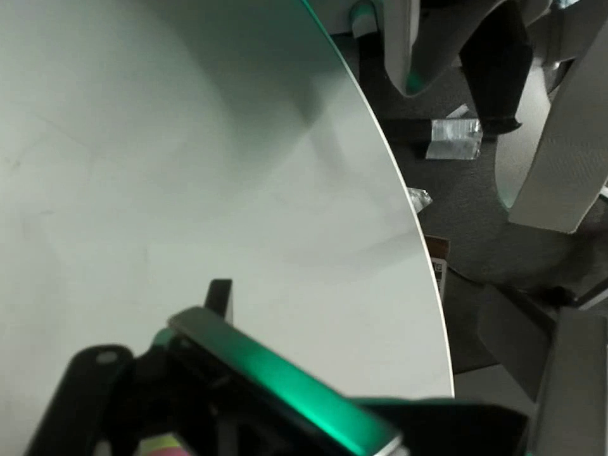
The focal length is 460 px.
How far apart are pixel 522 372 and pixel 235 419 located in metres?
0.089

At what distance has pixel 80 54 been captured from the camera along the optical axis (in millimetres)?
230

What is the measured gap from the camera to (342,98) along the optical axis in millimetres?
250

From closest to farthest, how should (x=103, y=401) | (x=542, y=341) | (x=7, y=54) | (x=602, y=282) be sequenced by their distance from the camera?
(x=103, y=401)
(x=542, y=341)
(x=7, y=54)
(x=602, y=282)

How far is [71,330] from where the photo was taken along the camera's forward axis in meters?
0.250

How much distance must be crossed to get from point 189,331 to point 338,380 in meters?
0.185

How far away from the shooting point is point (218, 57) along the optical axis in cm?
23.8

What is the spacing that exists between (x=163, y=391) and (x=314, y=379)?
0.039m

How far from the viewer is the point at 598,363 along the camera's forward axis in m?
0.104

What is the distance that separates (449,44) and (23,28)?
0.668ft

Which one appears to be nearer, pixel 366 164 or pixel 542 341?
pixel 542 341

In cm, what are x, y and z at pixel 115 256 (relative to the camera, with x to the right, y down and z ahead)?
(-10.4, 1.6, 24.8)

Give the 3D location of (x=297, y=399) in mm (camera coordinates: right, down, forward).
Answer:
(-1, 31, 85)

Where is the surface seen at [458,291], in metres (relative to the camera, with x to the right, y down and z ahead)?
(0.445, 0.183, 1.381)

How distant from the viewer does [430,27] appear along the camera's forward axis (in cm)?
19.9

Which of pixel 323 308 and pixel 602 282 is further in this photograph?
pixel 602 282

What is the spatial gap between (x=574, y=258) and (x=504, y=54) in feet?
4.616

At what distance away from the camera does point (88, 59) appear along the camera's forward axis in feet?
0.758

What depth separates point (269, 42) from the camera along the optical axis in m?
0.239

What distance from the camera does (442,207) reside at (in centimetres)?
130.2

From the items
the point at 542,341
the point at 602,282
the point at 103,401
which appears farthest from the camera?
the point at 602,282

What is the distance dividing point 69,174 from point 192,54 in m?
0.090

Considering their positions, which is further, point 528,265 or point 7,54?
point 528,265
